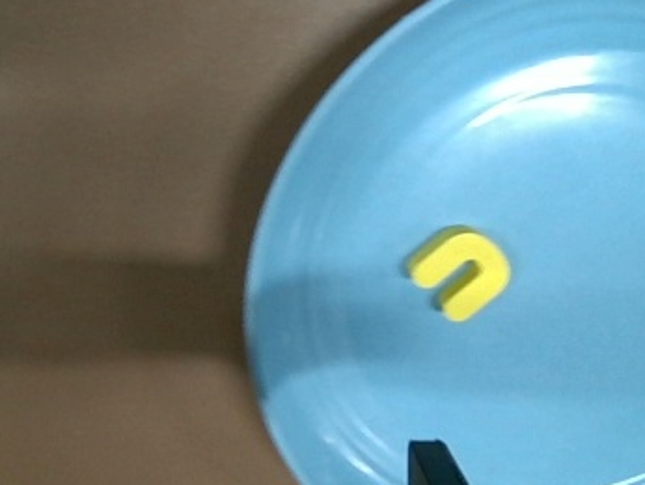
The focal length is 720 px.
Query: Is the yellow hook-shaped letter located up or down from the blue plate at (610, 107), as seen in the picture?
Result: down
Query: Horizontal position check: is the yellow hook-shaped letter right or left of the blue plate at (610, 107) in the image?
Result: left
